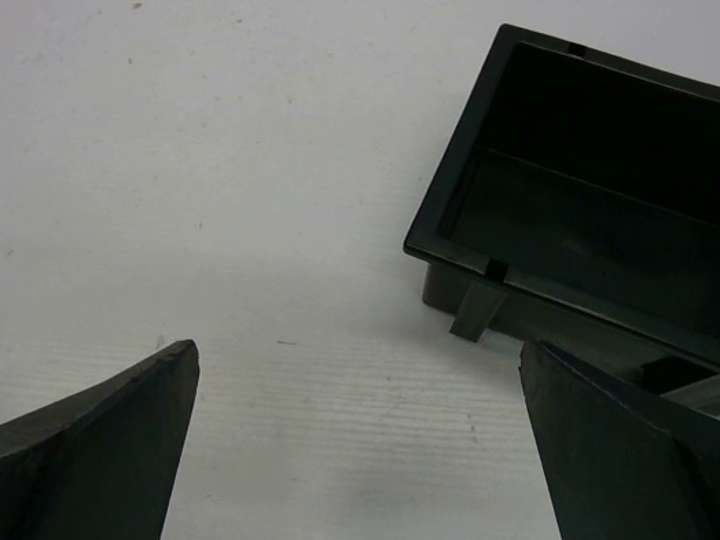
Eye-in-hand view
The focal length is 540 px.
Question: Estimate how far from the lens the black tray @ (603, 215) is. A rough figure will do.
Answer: 11 inches

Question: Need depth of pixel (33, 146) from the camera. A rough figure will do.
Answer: 12 inches

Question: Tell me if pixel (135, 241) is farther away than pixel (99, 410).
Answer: Yes

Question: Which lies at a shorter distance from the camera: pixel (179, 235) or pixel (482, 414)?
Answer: Pixel (482, 414)

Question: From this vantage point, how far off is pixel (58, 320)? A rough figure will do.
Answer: 11 inches

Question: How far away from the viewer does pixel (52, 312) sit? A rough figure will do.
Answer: 11 inches

